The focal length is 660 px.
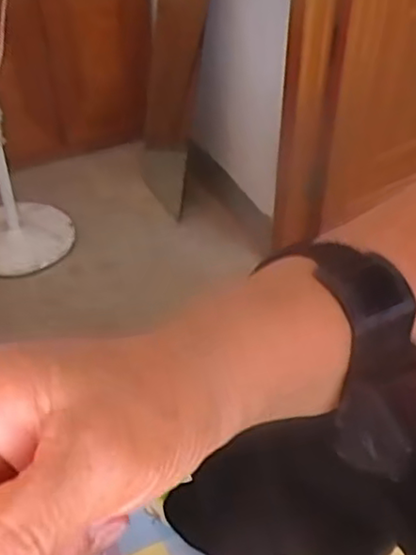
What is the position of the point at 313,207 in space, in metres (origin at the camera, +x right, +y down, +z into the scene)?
(0.359, -0.227, 2.245)

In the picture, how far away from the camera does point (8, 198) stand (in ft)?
7.10

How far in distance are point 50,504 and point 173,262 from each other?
6.275 feet

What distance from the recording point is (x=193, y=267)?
2.06 metres

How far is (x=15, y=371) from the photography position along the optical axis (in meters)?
0.17

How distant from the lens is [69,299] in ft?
6.27

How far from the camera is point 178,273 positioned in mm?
2032

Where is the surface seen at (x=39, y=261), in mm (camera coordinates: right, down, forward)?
(-542, -44, 2150)

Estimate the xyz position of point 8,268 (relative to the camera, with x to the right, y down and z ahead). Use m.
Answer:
(-0.628, -0.020, 2.112)

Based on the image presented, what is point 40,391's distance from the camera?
17.4 centimetres

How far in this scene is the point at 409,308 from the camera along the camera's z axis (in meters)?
0.27

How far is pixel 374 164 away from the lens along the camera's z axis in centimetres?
209.8

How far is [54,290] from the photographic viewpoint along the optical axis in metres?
1.92
